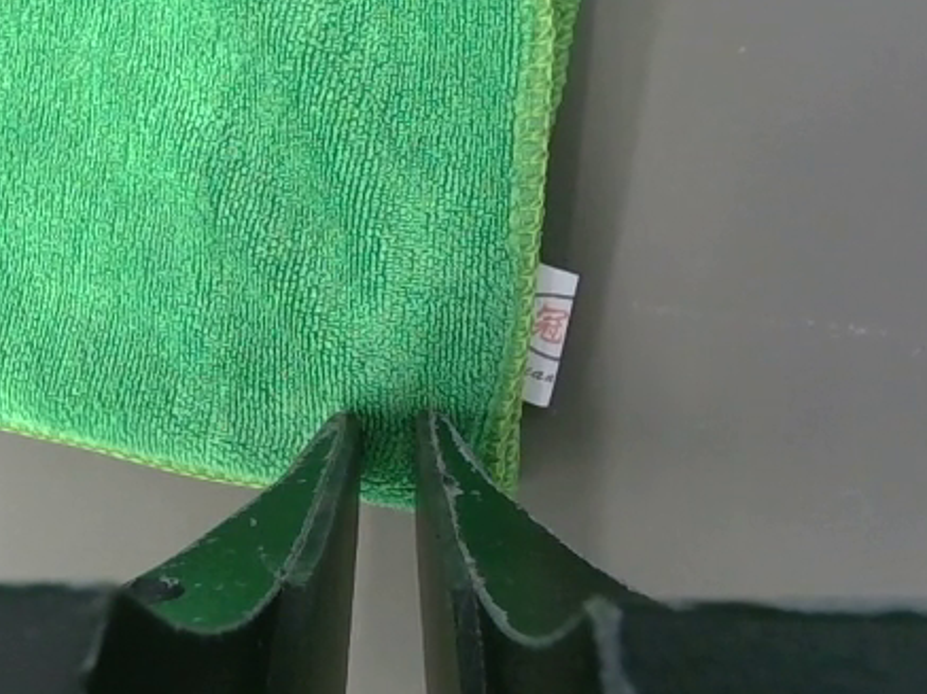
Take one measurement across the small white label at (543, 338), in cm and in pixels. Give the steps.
Real size: about 2.4 cm
Edge pixels: (530, 402), (559, 269)
Size in the image = sqrt((559 - 530)^2 + (402 - 269)^2) = 136 px
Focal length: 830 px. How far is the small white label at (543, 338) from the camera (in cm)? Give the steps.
Depth = focal length * real size / size in the image = 830 * 2.4 / 136 = 14.6 cm
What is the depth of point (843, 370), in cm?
13.7
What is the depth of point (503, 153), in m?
0.144
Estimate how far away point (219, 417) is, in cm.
15.9
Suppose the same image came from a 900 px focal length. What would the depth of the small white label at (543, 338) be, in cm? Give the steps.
Depth = focal length * real size / size in the image = 900 * 2.4 / 136 = 15.9 cm
